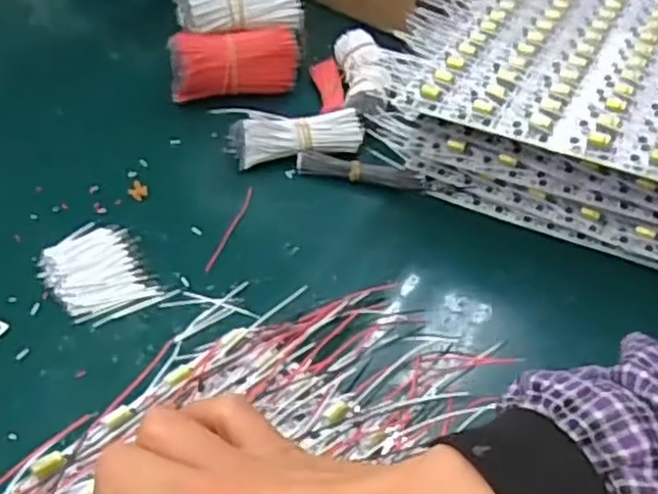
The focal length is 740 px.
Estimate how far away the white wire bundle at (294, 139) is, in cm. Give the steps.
Edges: (229, 139), (364, 137)
Real size ≈ 9.4 cm
Apparent size = √((364 - 229)² + (139 - 137)²) = 135 px
Distance = focal length × real size / apparent size = 740 × 9.4 / 135 = 51.5 cm
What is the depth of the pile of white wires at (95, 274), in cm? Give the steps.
Edges: (75, 230), (130, 314)
Real size ≈ 5.6 cm
Apparent size = √((130 - 75)² + (314 - 230)²) = 100 px
Distance = focal length × real size / apparent size = 740 × 5.6 / 100 = 41.4 cm
